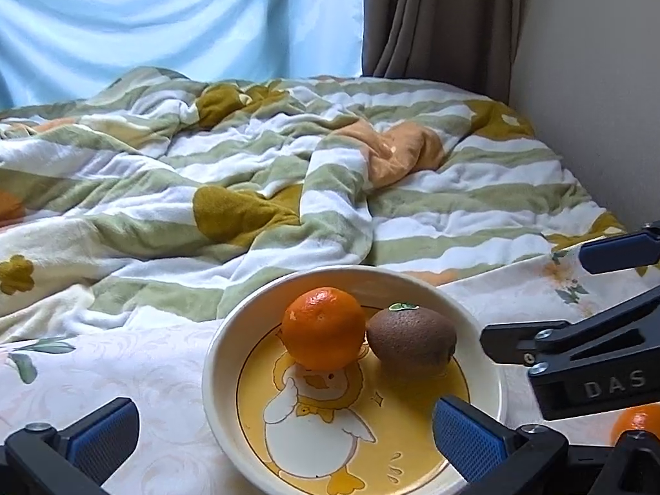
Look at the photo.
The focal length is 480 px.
Operator: Gust hitting the cream bowl at (221, 397) on its centre-facing side: would it move right or left in the photo?
Robot: left
Operator: Measured horizontally, which side edge of the photo is a longer distance from the cream bowl at (221, 397): right or left?
Robot: right
